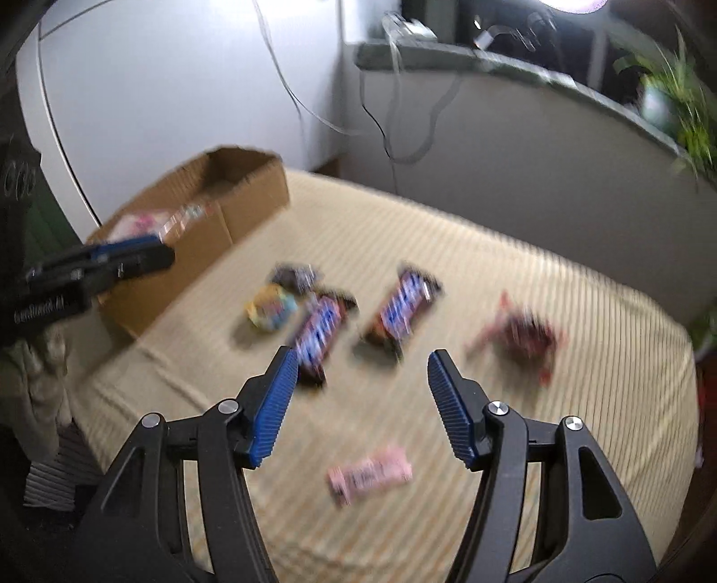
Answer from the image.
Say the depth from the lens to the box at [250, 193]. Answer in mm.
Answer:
approx. 261 mm
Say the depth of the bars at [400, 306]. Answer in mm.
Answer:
approx. 209 mm
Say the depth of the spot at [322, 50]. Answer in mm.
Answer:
approx. 455 mm
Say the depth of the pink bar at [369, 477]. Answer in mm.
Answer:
approx. 141 mm
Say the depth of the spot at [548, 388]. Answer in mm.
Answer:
approx. 172 mm
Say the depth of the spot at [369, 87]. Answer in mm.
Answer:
approx. 530 mm
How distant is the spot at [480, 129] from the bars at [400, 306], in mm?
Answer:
approx. 481 mm
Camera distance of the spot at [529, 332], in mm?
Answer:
approx. 172 mm
